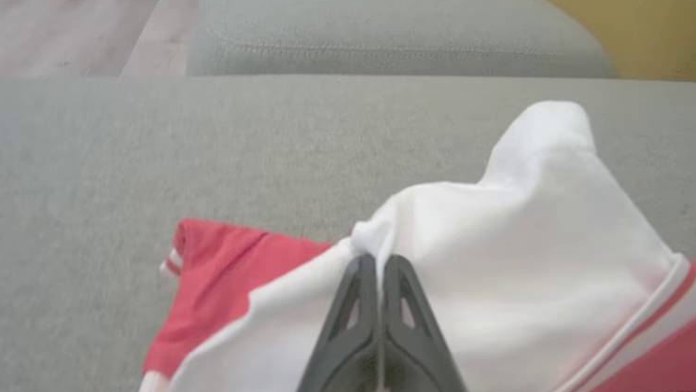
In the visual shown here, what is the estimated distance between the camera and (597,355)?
0.357 feet

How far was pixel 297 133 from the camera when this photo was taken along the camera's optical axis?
0.907 ft

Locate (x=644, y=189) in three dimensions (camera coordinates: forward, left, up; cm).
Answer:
(24.1, -16.4, 0.4)

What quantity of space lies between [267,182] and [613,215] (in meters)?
0.163

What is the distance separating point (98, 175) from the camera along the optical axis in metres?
0.236

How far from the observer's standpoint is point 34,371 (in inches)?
5.86

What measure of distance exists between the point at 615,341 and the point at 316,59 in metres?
0.470

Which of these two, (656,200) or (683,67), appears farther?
(683,67)

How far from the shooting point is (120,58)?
1299 mm

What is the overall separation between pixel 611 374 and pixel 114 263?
180 mm

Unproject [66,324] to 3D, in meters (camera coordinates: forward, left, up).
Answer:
(0.163, 0.100, -0.046)

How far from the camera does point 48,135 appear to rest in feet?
0.885

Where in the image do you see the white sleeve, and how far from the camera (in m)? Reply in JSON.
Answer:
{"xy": [527, 265], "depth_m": 0.109}

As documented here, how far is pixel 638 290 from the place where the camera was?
111 mm

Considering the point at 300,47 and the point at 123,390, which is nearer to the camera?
the point at 123,390

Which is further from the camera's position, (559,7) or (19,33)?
(19,33)

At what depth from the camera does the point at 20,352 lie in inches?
6.07

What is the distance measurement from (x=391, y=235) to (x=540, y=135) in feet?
0.158
